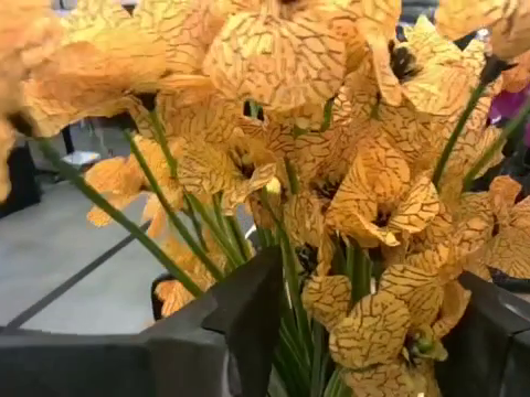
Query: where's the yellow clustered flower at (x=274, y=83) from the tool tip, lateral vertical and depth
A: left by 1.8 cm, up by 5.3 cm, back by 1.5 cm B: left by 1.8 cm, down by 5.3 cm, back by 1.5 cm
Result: A
